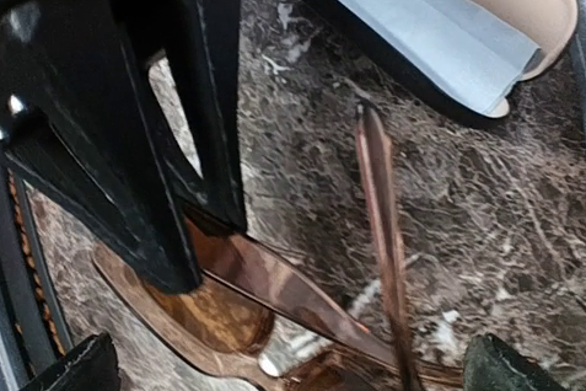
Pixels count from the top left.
Q1. sideways move needed to align with the light blue cloth located at column 463, row 48?
A1. Right by 8.4 centimeters

Q2. What vertical jog, in the end effector's frame, puts the fingertips in line with the light blue cloth located at column 463, row 48?
A2. Up by 5.1 centimeters

Q3. The light blue cloth located at column 463, row 48: still ahead of the fingertips after they advance 20 centimeters in the direction they face?
A3. No

